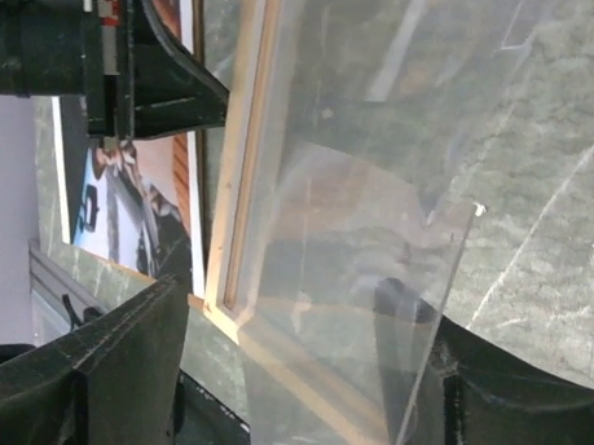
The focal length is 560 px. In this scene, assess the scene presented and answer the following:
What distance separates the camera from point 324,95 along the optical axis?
0.338 meters

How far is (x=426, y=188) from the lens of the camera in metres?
0.295

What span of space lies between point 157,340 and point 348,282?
23.6 cm

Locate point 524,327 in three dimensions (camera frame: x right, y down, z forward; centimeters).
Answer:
(10.8, 5.0, 26.6)

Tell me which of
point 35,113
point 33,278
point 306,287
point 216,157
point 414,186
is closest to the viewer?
point 414,186

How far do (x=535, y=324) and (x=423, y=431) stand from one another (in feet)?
0.640

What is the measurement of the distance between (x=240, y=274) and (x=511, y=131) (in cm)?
22.8

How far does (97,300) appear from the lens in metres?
0.643

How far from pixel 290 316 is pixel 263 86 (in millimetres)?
157

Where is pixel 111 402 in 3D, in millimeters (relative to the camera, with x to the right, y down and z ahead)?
(-30, 29, 91)

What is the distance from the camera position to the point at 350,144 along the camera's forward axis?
0.330m

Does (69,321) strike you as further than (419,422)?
Yes

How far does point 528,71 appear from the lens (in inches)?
9.73

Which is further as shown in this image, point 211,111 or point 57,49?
point 211,111

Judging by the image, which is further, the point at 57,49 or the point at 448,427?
the point at 57,49

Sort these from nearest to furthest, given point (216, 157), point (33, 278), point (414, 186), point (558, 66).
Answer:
1. point (558, 66)
2. point (414, 186)
3. point (216, 157)
4. point (33, 278)

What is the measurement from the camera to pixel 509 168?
0.261 meters

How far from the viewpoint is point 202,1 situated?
16.37 inches

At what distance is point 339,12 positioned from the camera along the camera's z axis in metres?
0.322

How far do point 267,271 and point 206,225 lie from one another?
0.261 feet

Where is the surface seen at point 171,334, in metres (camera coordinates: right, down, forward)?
(-0.029, 0.026, 0.131)

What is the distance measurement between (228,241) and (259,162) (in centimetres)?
6.5

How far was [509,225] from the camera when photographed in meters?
0.265
